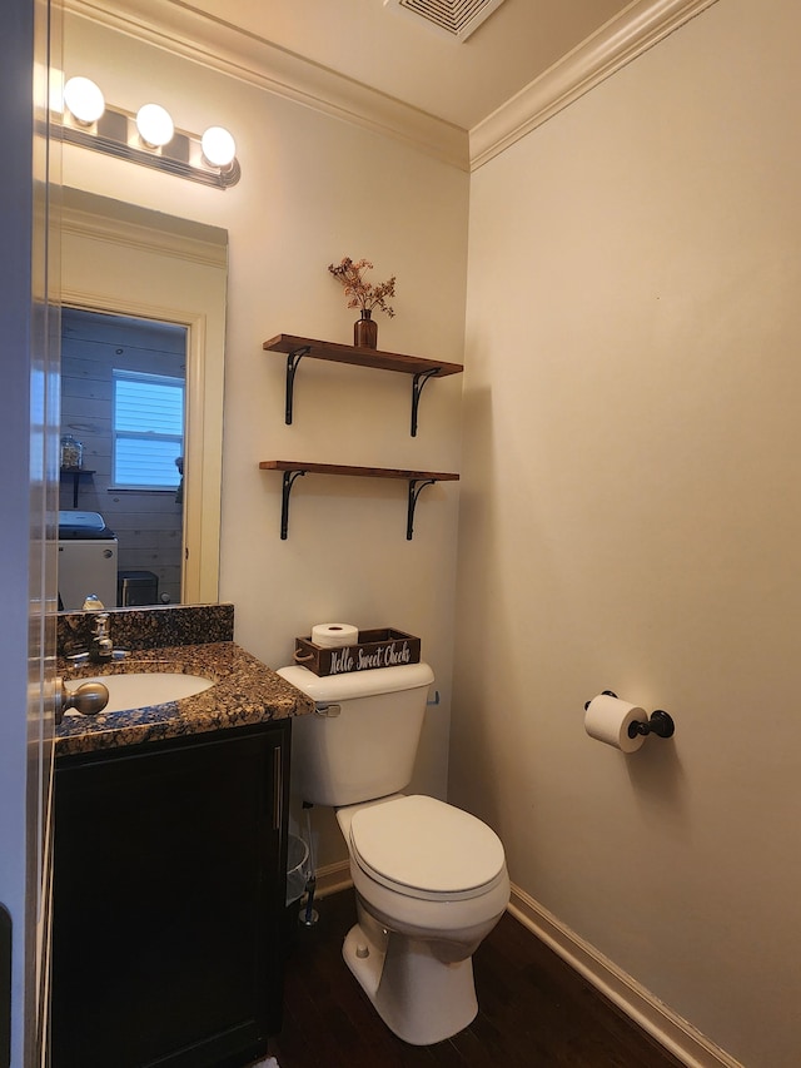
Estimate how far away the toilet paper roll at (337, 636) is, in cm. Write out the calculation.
Opposite edges: (311, 636), (358, 636)
Real size ≈ 14.3 cm
Size in the image = 358 - 311 = 47 px
Focal length ≈ 610 px
Distance from the camera = focal length × real size / size in the image = 610 × 14.3 / 47 = 185.6 cm
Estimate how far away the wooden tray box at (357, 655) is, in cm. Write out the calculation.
Opposite edges: (293, 659), (421, 644)
Real size ≈ 38.5 cm
Size in the image = √((421 - 293)² + (659 - 644)²) = 129 px
Distance from the camera = focal length × real size / size in the image = 610 × 38.5 / 129 = 182.1 cm
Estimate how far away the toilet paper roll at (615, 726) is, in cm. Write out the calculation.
Opposite edges: (584, 708), (647, 736)
Real size ≈ 17.0 cm
Size in the image = √((647 - 584)² + (736 - 708)²) = 69 px
Distance from the camera = focal length × real size / size in the image = 610 × 17.0 / 69 = 150.3 cm
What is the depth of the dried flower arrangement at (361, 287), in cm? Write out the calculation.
Opposite edges: (332, 277), (395, 277)
Real size ≈ 20.2 cm
Size in the image = 395 - 332 = 63 px
Distance from the camera = focal length × real size / size in the image = 610 × 20.2 / 63 = 195.6 cm
